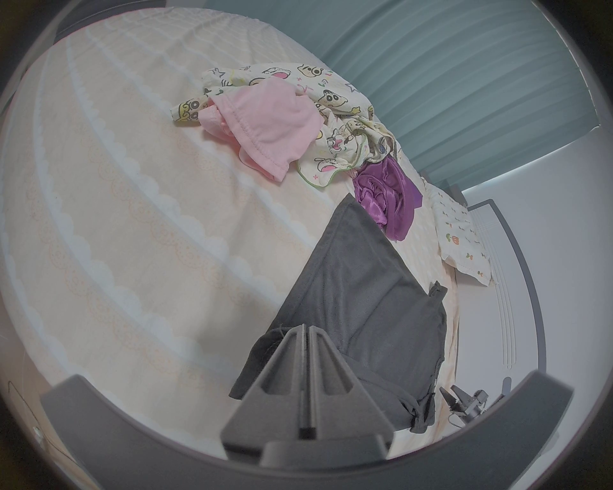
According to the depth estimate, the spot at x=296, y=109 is 165 mm from the camera.
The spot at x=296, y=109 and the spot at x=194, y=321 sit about 242 mm from each other.
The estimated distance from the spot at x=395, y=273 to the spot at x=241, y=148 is 311 mm.
